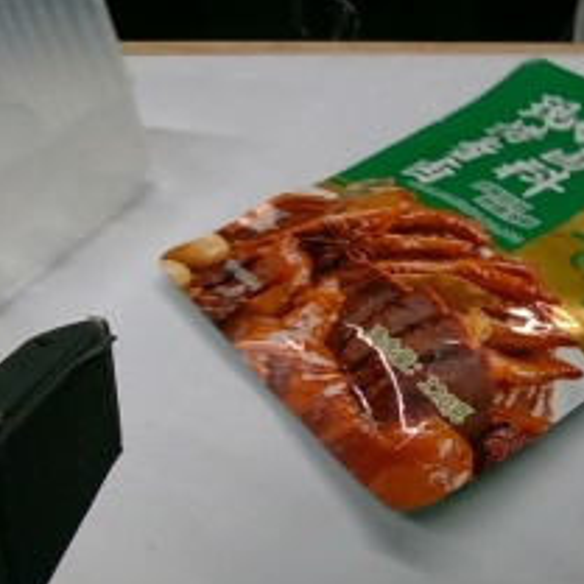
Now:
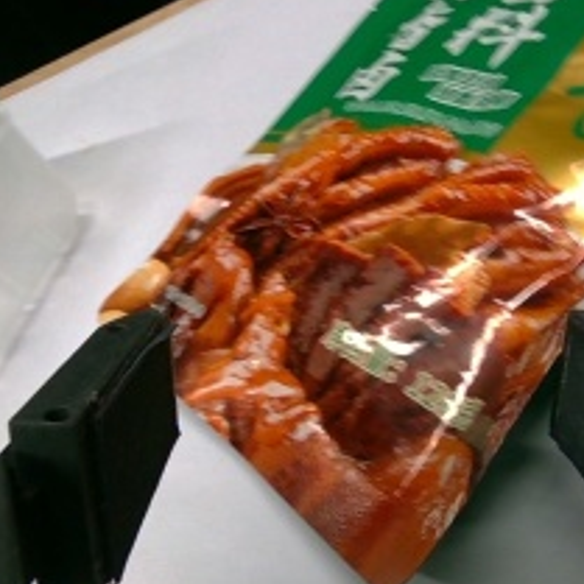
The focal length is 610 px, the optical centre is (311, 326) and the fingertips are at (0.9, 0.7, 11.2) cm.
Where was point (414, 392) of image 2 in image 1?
[424, 387]
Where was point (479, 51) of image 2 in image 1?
[517, 183]
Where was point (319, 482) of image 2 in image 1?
[339, 425]
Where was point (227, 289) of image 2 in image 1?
[286, 276]
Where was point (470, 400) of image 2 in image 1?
[464, 405]
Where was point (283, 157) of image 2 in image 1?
[349, 199]
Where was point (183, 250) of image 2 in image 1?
[246, 236]
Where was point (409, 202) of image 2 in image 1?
[446, 264]
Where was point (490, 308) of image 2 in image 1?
[489, 351]
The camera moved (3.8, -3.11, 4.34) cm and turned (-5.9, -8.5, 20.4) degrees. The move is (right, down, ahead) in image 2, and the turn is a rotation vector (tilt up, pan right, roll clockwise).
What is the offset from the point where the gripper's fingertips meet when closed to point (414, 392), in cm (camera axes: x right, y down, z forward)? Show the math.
Same point in image 1: (424, 387)
Lens distortion: small
Without the rotation = (424, 387) rotated by (5.9, 8.5, -20.4) degrees = (523, 265)
Parallax in y = 265 - 392 = -127 px
Pixels from centre = 265 - 326 = -61 px
Depth = (focal length × move down - pixels from centre × move ahead) / parallax = (610 × (-3.11) - (-61) × 4.34) / (-127) = (-1897.1 - (-264.74)) / (-127) = -1632.36 / (-127) = 12.9 cm
Right of the camera = (x - centre x) × depth / focal length = (414 - 311) × 12.9 / 610 = 2.2 cm
Down from the camera = (y - centre y) × depth / focal length = (392 - 326) × 12.9 / 610 = 1.4 cm
From the fingertips = (right, down, depth) - fingertips = (2.2, 1.4, 12.9) - (0.9, 0.7, 11.2) = (1.3, 0.7, 1.7) cm
Is that point where the fingertips would close? maybe
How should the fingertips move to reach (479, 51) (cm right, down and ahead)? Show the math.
Same point in image 1: (517, 183)
Lens distortion: small
Without the rotation = (517, 183) rotated by (5.9, 8.5, -20.4) degrees = (549, 19)
Parallax in x = 549 - 479 = 70 px
Pixels from centre = 549 - 311 = 238 px
Depth = (focal length × move right - pixels from centre × move ahead) / parallax = (610 × 3.8 - 238 × 4.34) / 70 = (2318 - 1032.92) / 70 = 1285.08 / 70 = 18.4 cm
Right of the camera = (x - centre x) × depth / focal length = (479 - 311) × 18.4 / 610 = 5.1 cm
Down from the camera = (y - centre y) × depth / focal length = (51 - 326) × 18.4 / 610 = -8.3 cm
From the fingertips = (right, down, depth) - fingertips = (5.1, -8.3, 18.4) - (0.9, 0.7, 11.2) = (4.2, -9.0, 7.2) cm
Is that point where the fingertips would close? no
